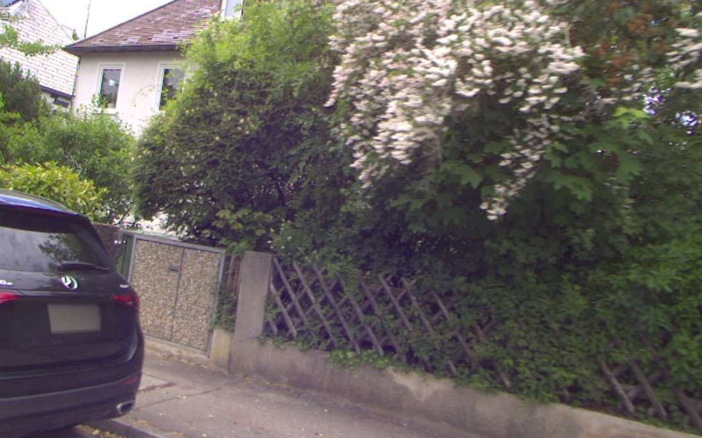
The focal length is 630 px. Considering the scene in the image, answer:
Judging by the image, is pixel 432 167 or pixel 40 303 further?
pixel 432 167

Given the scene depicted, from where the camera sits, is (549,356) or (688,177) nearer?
(688,177)

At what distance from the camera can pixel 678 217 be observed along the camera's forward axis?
4.92 m

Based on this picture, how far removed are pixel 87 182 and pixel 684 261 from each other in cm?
857

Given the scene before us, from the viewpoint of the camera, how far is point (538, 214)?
4.96 meters

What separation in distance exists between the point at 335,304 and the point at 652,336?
99.5 inches

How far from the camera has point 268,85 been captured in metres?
6.30

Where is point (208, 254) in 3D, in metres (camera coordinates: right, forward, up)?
(-1.51, 6.51, -0.36)

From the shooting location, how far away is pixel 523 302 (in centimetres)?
530

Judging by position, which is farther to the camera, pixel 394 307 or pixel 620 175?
pixel 394 307

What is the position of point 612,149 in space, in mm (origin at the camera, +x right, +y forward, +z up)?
(1641, 4273, 422)

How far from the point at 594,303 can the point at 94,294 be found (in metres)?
3.71

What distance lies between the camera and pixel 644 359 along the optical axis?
15.9ft

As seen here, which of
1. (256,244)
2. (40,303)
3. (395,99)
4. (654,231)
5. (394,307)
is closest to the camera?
(40,303)

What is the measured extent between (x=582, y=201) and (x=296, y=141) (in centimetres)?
314

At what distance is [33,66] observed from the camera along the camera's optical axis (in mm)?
26772

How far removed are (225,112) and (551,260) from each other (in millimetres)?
3325

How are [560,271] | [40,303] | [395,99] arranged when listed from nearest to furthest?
[40,303] → [395,99] → [560,271]

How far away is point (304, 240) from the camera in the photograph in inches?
244

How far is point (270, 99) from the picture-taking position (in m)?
6.01

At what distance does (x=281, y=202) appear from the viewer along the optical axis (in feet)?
23.7

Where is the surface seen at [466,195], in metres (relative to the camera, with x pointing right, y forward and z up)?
(0.91, 5.25, 0.18)

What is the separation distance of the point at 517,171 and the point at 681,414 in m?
2.09
